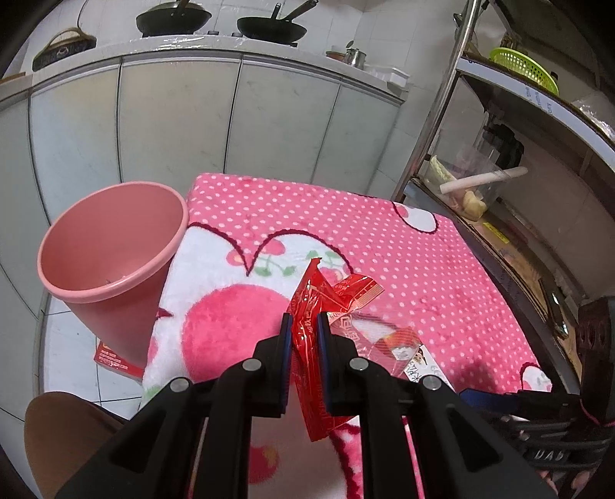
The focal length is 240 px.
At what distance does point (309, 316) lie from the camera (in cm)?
13.2

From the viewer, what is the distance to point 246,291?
21.3 cm

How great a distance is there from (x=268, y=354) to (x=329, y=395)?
0.097ft

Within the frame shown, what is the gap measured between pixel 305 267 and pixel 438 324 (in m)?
0.18

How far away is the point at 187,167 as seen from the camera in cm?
72.0

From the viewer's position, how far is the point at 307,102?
740 mm

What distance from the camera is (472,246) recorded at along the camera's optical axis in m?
0.44

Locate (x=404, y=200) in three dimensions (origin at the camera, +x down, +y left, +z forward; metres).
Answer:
(-0.170, -0.280, 0.620)

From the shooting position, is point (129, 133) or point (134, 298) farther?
point (129, 133)

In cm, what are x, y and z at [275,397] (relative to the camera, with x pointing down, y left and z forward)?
(4.4, 1.0, 6.6)

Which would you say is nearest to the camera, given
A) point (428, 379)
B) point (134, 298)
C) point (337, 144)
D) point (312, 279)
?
point (428, 379)

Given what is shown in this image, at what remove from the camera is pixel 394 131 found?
989 millimetres

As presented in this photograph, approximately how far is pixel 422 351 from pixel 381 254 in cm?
16.3

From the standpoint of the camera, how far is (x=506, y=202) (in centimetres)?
62.0

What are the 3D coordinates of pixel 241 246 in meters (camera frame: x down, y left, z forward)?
(-0.016, 0.070, 0.254)

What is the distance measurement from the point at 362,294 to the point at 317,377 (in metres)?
0.07

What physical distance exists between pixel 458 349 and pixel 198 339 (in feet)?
0.89

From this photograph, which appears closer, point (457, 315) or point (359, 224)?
point (457, 315)

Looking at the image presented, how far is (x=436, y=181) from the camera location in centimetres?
52.4

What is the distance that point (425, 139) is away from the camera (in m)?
0.49

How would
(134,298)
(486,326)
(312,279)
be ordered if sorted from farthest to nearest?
(486,326) → (134,298) → (312,279)

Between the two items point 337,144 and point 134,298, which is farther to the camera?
point 337,144
